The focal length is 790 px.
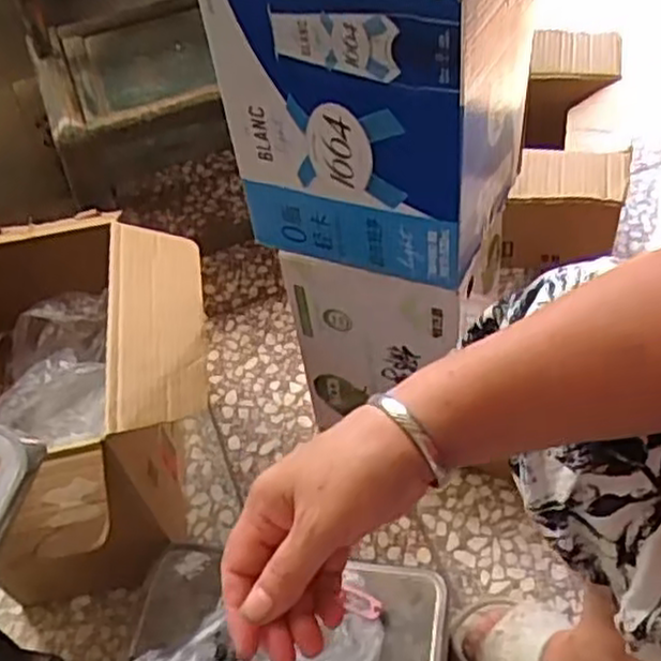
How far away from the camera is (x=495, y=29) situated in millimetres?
600

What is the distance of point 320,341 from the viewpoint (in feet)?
2.739

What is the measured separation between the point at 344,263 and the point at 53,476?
31.3cm

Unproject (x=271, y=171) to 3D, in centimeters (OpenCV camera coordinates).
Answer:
(-5.0, -13.7, 67.9)

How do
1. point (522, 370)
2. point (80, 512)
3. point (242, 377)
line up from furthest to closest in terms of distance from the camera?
1. point (242, 377)
2. point (80, 512)
3. point (522, 370)

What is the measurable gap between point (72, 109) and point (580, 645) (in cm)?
78.2

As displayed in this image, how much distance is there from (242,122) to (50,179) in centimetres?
72.9

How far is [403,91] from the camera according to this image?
565 millimetres

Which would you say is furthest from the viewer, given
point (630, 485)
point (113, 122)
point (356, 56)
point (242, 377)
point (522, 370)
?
point (242, 377)

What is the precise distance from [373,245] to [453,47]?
208 mm

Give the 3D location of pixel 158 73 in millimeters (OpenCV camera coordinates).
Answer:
(-218, -328, 1007)

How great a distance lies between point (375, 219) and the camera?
670mm

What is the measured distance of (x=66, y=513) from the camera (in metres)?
0.667

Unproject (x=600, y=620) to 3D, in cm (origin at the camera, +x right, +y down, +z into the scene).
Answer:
(22.4, 24.0, 64.6)

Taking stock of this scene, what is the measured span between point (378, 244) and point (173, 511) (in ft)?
1.390

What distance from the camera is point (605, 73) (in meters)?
1.120

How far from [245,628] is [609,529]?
0.222 meters

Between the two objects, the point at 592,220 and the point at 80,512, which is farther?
the point at 592,220

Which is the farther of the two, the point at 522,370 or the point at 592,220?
the point at 592,220

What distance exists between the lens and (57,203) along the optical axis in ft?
4.310

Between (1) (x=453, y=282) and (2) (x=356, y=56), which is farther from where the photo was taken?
(1) (x=453, y=282)

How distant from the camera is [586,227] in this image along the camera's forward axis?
114.9 centimetres

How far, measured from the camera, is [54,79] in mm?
940
